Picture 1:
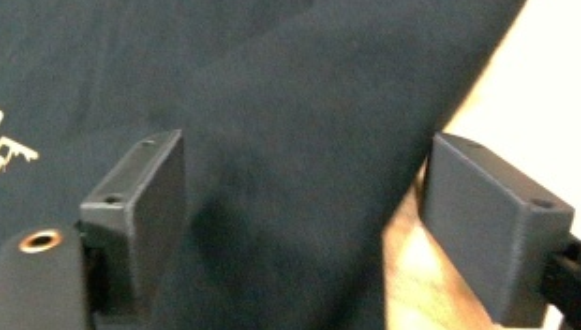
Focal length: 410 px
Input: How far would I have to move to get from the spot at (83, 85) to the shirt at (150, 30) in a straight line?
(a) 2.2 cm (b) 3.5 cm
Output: b
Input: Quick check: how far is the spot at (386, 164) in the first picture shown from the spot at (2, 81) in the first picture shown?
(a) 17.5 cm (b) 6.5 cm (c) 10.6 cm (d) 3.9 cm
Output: a
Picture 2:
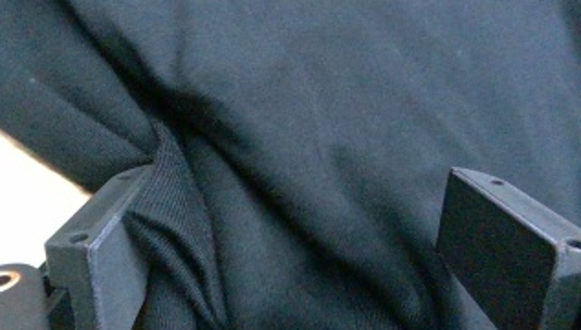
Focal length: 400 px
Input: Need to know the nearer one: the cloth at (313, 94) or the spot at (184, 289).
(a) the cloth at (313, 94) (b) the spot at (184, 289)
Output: b
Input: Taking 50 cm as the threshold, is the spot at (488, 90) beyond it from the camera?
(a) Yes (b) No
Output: b
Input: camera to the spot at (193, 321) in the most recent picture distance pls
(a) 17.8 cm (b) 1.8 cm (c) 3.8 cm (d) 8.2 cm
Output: d
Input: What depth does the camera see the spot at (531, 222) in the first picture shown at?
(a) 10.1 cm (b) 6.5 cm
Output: b
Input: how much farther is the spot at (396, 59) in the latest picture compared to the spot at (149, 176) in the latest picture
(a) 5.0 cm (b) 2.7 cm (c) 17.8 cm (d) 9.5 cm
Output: d
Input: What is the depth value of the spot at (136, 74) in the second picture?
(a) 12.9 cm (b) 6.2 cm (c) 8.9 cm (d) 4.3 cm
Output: c
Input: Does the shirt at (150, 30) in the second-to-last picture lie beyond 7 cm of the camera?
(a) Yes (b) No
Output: a
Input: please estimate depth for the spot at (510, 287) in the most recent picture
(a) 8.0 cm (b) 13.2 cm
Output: a
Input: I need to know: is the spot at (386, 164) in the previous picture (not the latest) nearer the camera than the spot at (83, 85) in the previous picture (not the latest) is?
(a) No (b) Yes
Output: b
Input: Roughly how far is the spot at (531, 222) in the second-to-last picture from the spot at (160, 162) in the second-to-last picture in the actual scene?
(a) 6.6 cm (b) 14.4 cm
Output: a
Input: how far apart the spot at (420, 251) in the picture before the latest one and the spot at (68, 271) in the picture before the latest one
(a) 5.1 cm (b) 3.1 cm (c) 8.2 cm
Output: c
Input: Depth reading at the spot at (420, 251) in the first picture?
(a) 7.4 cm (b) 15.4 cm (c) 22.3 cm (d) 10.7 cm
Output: d
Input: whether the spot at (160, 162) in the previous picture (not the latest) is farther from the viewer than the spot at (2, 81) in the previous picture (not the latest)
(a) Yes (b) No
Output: b
